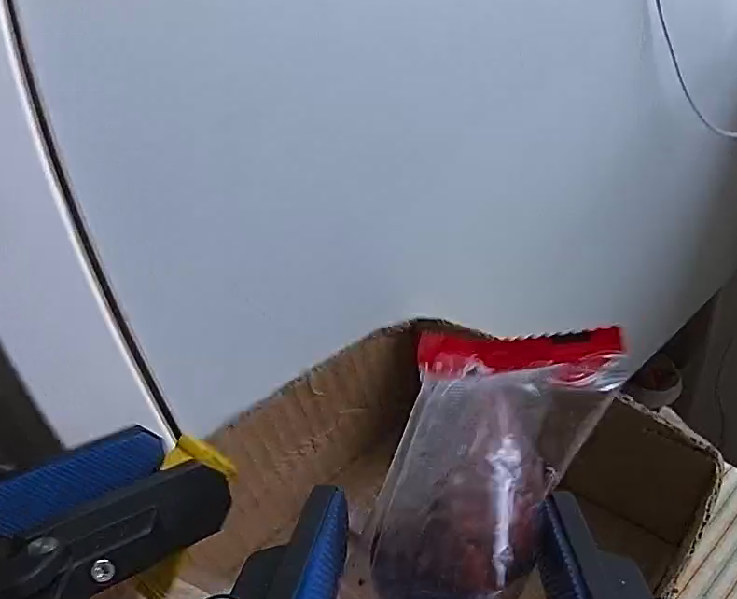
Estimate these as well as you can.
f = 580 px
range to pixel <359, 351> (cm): 25
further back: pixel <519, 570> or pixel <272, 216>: pixel <272, 216>
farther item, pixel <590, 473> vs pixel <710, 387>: pixel <710, 387>
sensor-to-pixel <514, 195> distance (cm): 28
